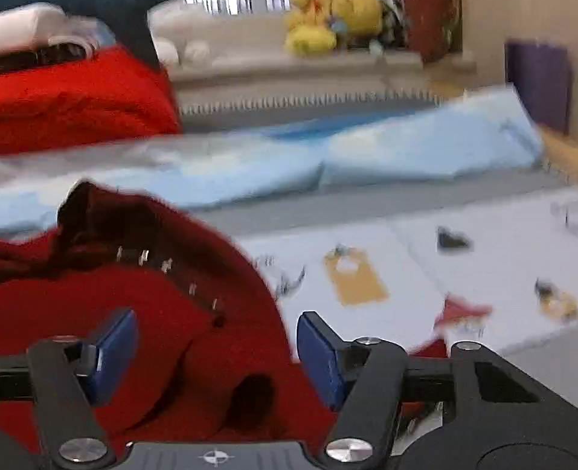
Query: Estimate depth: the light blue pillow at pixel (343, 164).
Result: 81.5 centimetres.
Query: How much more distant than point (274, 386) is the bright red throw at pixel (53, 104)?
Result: 46.3 centimetres.
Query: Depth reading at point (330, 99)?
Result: 140.4 centimetres.
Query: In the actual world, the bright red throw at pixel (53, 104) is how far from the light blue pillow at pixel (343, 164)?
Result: 58.3 centimetres.
